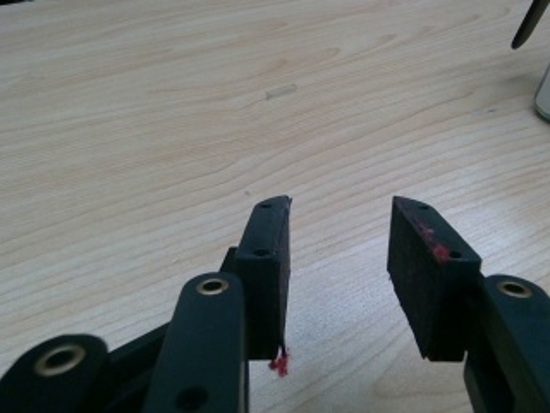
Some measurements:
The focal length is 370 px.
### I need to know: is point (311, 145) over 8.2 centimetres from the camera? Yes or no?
Yes

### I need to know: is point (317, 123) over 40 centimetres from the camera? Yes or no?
No

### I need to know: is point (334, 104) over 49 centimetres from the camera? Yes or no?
No

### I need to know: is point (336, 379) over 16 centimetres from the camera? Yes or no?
No

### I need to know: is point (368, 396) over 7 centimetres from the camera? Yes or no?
Yes

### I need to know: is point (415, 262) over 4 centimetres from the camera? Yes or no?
Yes

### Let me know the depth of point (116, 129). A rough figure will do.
Approx. 23 centimetres

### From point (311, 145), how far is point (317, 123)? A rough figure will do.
Approx. 2 centimetres

